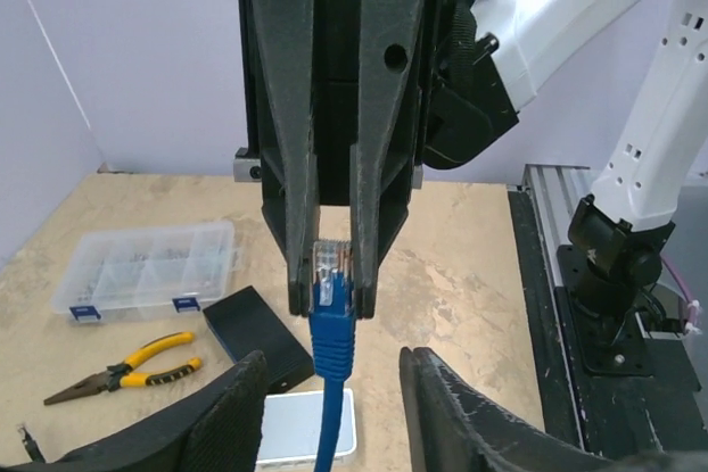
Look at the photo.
If a perception system reported the switch's side relative to the gripper in the camera view without error, which side would it report, right or left? Answer in JSON. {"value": "left"}
If the arm jogs its gripper a bit to the right in the camera image, does that move it toward or away from the switch? Answer in JSON. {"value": "away from"}
